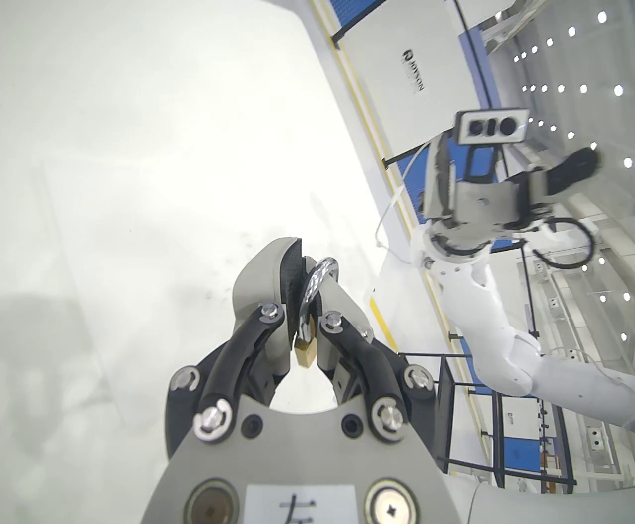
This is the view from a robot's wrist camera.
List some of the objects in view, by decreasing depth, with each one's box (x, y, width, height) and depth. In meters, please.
- black metal frame: [331, 0, 56, 49]; 2.202 m
- white partition panel: [342, 0, 138, 156]; 2.167 m

